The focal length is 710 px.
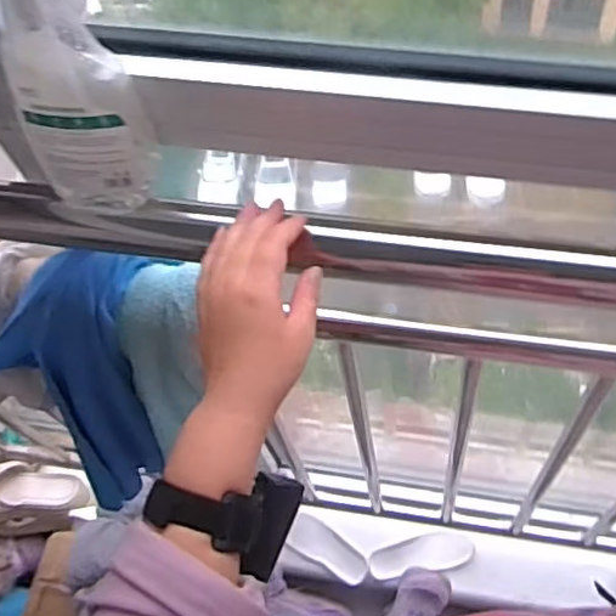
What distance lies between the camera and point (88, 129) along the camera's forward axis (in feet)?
1.677

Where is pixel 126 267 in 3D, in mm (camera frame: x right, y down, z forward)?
(-171, -39, 696)

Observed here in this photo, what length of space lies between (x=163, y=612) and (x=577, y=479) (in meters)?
1.134

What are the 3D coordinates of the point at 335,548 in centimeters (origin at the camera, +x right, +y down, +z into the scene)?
(5.8, 47.4, 142.8)

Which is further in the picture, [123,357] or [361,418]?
[361,418]

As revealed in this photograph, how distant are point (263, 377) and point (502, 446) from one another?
1098mm

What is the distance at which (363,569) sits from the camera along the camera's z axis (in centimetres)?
140.3

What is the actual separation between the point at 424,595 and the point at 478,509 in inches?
7.72

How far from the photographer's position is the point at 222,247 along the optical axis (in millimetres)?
524

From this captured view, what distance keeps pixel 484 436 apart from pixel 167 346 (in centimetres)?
95.1

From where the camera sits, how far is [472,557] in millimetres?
1391

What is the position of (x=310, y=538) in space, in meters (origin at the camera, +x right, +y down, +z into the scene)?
(0.008, 0.457, 1.439)

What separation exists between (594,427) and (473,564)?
0.361m

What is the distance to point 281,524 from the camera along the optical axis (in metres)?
0.504

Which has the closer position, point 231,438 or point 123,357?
point 231,438

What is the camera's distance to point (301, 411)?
1465mm

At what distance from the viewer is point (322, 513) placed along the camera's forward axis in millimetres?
1441

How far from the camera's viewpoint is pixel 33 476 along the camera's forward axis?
1541mm

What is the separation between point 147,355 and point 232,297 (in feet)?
0.878

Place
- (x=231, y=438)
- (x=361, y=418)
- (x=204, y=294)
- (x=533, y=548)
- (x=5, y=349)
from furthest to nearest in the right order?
1. (x=533, y=548)
2. (x=361, y=418)
3. (x=5, y=349)
4. (x=204, y=294)
5. (x=231, y=438)

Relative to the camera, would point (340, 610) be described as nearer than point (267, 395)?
No

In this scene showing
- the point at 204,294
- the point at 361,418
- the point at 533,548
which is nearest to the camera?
the point at 204,294

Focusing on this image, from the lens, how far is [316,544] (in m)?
1.434
